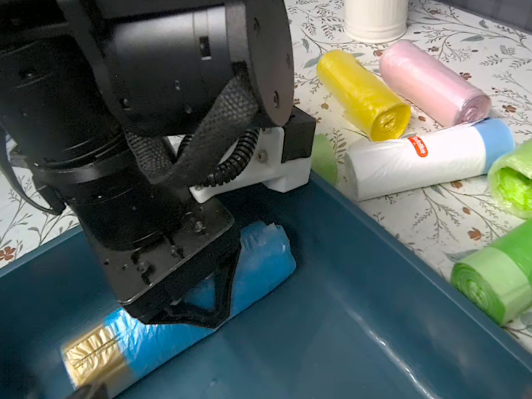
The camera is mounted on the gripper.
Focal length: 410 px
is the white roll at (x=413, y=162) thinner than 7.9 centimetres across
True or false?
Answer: True.
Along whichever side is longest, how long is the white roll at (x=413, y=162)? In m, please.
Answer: 0.150
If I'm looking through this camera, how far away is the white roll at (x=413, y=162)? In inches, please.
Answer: 14.0
